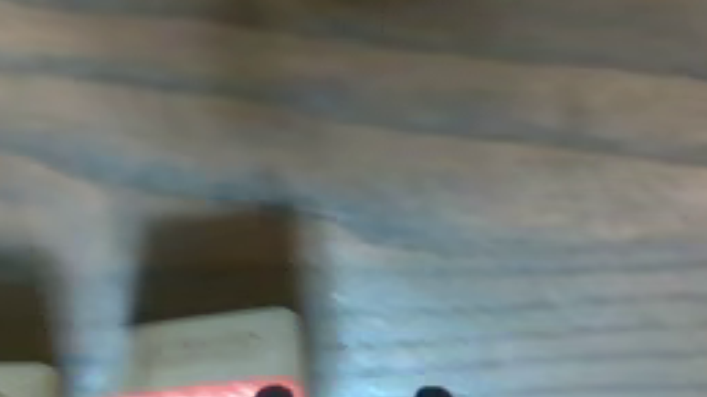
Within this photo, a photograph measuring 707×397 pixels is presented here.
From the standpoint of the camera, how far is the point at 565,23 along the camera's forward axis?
150 millimetres

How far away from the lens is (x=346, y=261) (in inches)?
6.12

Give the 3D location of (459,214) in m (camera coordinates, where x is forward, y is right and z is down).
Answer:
(0.155, 0.018, 0.003)

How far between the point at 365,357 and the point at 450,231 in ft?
0.088

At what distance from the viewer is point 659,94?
15.3 centimetres

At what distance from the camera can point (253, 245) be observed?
0.154m

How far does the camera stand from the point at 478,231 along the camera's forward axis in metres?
0.156

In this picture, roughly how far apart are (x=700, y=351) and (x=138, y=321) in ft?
0.328

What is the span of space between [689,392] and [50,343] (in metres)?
0.114

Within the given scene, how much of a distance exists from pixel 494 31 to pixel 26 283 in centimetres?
9.0

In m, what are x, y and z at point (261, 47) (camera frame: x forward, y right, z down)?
(0.147, -0.015, -0.025)

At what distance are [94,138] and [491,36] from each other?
2.71 inches

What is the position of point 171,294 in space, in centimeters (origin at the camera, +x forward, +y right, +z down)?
(15.4, -3.1, 1.6)

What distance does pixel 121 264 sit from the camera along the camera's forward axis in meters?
0.153

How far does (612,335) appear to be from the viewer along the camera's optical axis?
0.162 meters

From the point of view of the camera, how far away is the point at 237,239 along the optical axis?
15.3 cm

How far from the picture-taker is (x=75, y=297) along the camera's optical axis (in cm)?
15.3

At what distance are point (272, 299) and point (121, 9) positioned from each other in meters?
0.055
